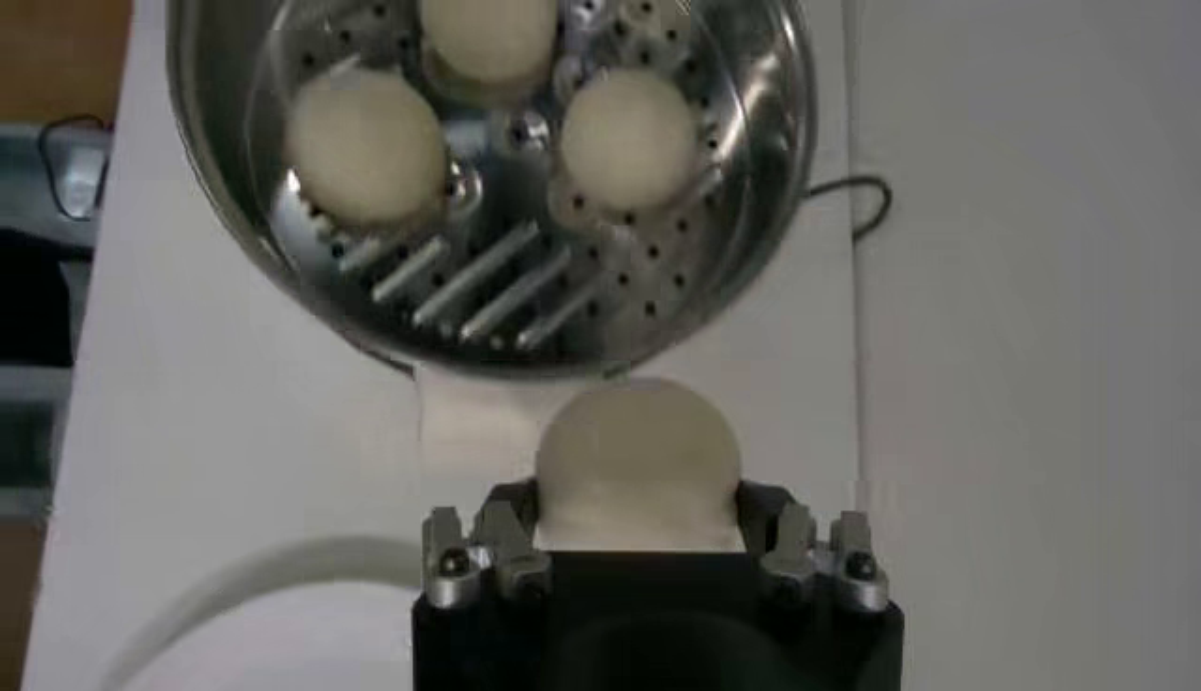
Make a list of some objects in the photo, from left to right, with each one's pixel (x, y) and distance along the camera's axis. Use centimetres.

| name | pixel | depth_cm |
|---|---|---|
| white plate | [346, 635] | 42.0 |
| black cable | [877, 183] | 54.2 |

